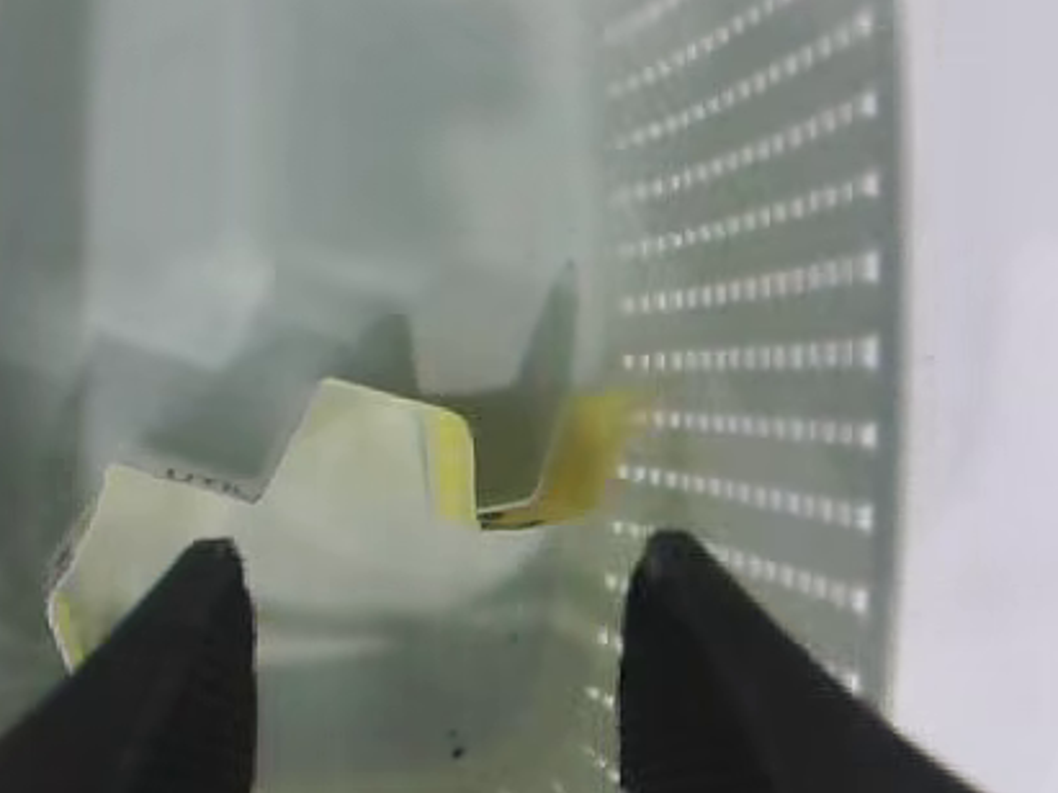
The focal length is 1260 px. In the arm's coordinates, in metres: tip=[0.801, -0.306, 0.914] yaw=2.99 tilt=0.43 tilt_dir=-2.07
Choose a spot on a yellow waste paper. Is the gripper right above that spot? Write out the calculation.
Yellow waste paper: at (366, 472)
Going straight down, the gripper lands at: (321, 420)
Error right in the image ≈ 0.010 m
Error up in the image ≈ -0.010 m
Image right, in the arm's axes = (cos(yaw), sin(yaw)) = (cos(2.99), sin(2.99)) = (-0.989, 0.151)
Image up, in the arm's axes = (-sin(yaw), cos(yaw)) = (-0.151, -0.989)
Move = error right * image right + error up * image up = 0.010 * (-0.989, 0.151) + (-0.010) * (-0.151, -0.989) = (-0.008, 0.011) m
New position = tip + move = (0.801, -0.306) + (-0.008, 0.011) = (0.793, -0.295) m
Length of the move = sqrt((-0.008)^2 + 0.011^2) = 0.014 m
Lined up (within 0.02 m)? 0.014 < 0.02, so yes
